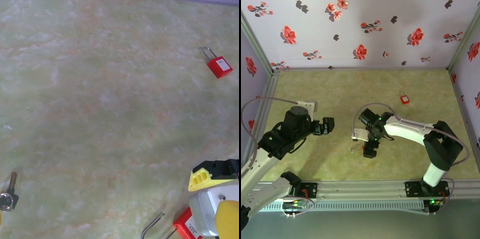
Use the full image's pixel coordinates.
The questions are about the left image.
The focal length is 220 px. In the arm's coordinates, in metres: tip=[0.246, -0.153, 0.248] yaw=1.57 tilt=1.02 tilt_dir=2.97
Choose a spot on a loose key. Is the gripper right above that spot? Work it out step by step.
Loose key: pixel (9, 197)
Going straight down, the gripper lands at: (60, 227)
Error right in the image ≈ -0.072 m
Error up in the image ≈ 0.034 m
Image right, in the arm's axes = (cos(yaw), sin(yaw)) = (cos(1.57), sin(1.57)) = (0.001, 1.000)
Image up, in the arm's axes = (-sin(yaw), cos(yaw)) = (-1.000, 0.001)
Move = error right * image right + error up * image up = -0.072 * (0.001, 1.000) + 0.034 * (-1.000, 0.001) = (-0.034, -0.072) m
Target = tip + move = (0.246, -0.153) + (-0.034, -0.072) = (0.212, -0.225) m
Length of the move = sqrt((-0.034)^2 + (-0.072)^2) = 0.080 m
Lined up (within 0.02 m)? 0.080 >= 0.02, so no
